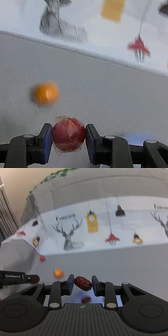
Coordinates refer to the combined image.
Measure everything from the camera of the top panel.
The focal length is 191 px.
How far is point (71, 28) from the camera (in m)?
0.466
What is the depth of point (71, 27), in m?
0.466
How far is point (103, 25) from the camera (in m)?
0.487
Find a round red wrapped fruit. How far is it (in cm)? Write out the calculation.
Position in the image: (68, 134)
Endpoints: (68, 116), (68, 152)
Size in pixels = 152 - 116 = 36 px
True size ≈ 2.8 cm
Depth = focal length × true size / size in pixels = 191 × 2.8 / 36 = 14.9 cm
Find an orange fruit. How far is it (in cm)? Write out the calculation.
Position in the image: (45, 93)
Endpoints: (44, 82), (44, 106)
Size in pixels = 106 - 82 = 24 px
True size ≈ 4.0 cm
Depth = focal length × true size / size in pixels = 191 × 4.0 / 24 = 31.8 cm
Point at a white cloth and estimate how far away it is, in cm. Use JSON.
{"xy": [76, 3], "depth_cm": 46.8}
